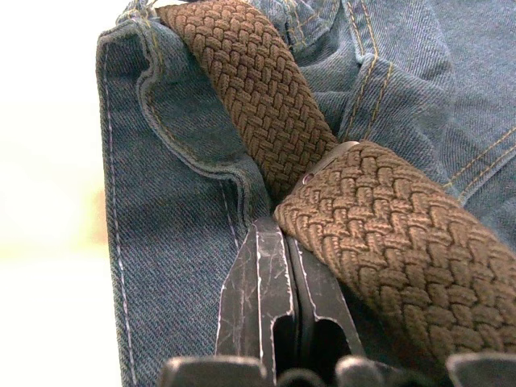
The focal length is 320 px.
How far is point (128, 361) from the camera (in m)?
0.081
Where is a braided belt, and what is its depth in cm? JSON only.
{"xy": [422, 262], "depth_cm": 6.1}
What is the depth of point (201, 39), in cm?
9.7
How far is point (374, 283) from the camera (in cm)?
6.2
